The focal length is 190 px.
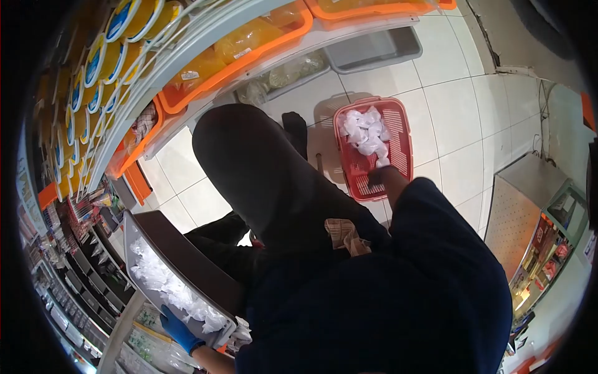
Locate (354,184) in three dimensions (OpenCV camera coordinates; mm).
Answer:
(199, -12, 843)

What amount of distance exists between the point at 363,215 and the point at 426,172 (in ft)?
2.405

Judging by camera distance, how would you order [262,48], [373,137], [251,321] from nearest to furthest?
[262,48] < [251,321] < [373,137]

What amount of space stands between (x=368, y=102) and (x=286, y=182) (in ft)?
1.623

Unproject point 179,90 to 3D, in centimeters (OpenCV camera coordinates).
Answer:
(-26.3, -19.3, 28.2)

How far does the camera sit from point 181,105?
0.270 meters

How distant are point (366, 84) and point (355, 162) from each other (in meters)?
0.386

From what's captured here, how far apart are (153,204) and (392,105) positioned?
62.62 inches

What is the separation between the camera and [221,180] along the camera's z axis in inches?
13.45

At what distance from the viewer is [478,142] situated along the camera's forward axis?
80.6 cm

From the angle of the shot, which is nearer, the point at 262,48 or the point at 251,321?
the point at 262,48

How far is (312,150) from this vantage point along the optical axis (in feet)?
2.928

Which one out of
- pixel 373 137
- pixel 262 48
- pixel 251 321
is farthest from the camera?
pixel 373 137

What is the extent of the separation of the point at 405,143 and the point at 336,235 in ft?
1.788

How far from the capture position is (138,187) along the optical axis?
2.976 ft

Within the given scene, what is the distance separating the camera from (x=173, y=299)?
373 mm

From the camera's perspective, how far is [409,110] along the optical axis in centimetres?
79.6

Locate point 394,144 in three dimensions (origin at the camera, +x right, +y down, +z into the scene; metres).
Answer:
(0.389, -0.194, 0.805)

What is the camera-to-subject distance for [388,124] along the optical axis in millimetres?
780

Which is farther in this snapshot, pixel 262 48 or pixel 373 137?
pixel 373 137

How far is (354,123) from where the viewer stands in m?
0.797

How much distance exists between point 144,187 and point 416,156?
67.35 inches
